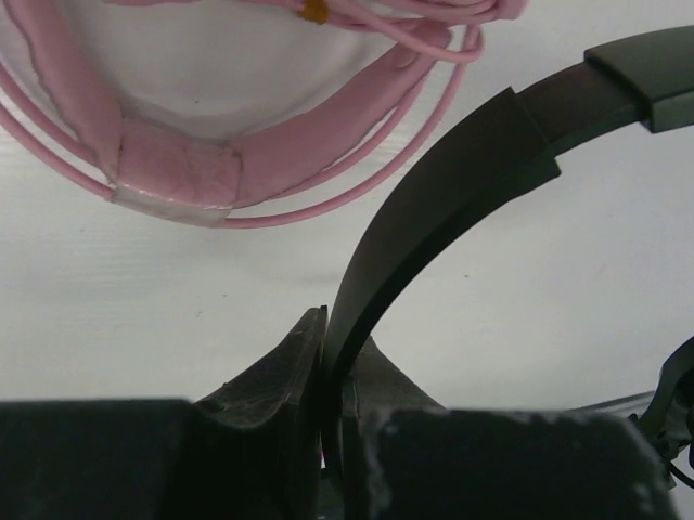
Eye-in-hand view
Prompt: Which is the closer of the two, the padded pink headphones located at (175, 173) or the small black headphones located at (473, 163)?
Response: The small black headphones sits closer.

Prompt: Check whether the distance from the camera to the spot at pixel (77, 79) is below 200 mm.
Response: yes

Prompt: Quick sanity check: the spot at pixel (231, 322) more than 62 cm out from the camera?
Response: no

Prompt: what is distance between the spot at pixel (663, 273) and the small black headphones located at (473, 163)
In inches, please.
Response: About 19 in, straight-line.

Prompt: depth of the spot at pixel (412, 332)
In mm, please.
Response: It's about 365 mm away.

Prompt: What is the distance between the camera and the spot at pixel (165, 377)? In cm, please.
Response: Roughly 29 cm.

